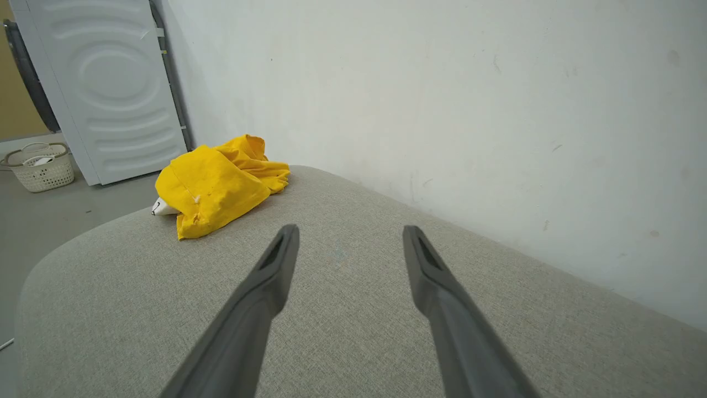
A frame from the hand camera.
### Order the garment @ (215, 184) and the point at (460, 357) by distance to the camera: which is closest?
The point at (460, 357), by the look of it.

